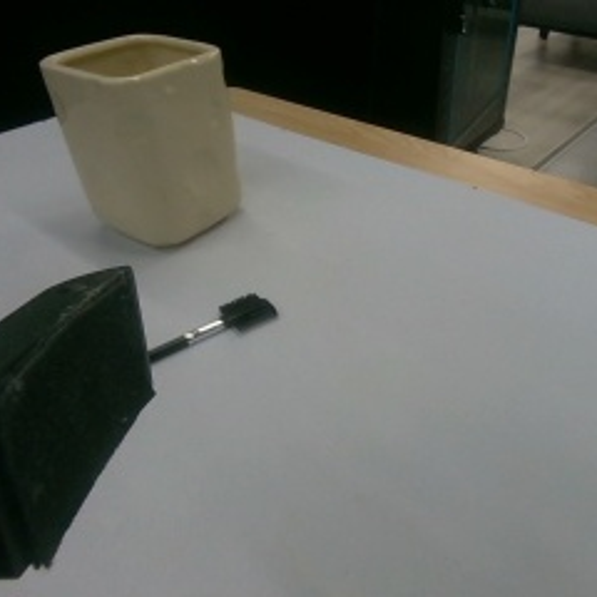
Q: What's the minimum gripper opening that fits around the cup @ [135, 85]? (in cm) Digits only.
A: 9.7
